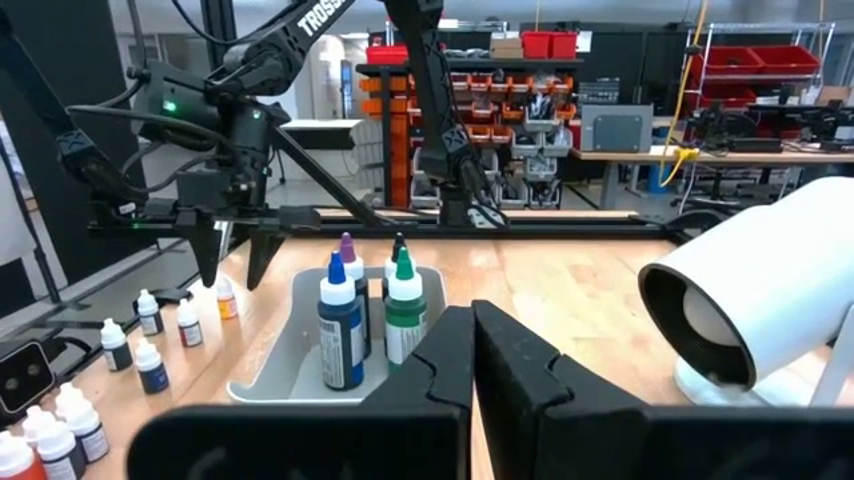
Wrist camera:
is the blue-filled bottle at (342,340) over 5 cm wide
No
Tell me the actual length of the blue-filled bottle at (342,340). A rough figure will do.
About 12 cm
